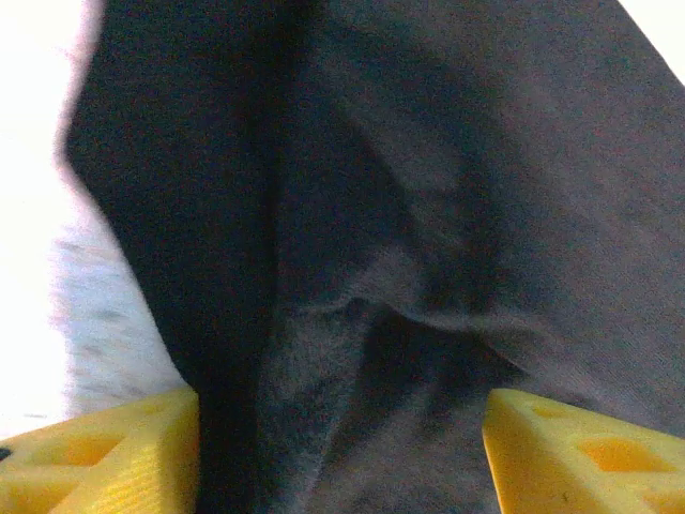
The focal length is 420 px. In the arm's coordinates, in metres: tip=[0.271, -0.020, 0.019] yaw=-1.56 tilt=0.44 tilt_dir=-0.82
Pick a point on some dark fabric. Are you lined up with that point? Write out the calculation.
Dark fabric: pixel (305, 170)
Spot straight below the gripper: (345, 406)
Error right in the image ≈ -0.007 m
Error up in the image ≈ 0.052 m
Image right, in the arm's axes = (cos(yaw), sin(yaw)) = (cos(-1.56), sin(-1.56)) = (0.011, -1.000)
Image up, in the arm's axes = (-sin(yaw), cos(yaw)) = (1.000, 0.011)
Move = error right × image right + error up × image up = -0.007 × (0.011, -1.000) + 0.052 × (1.000, 0.011) = (0.052, 0.008) m
Goal = tip + move = (0.271, -0.020) + (0.052, 0.008) = (0.323, -0.012) m
Distance to move = √(0.052² + 0.008²) = 0.053 m
Lined up (within 0.02 m)? 0.053 ≥ 0.02, so no
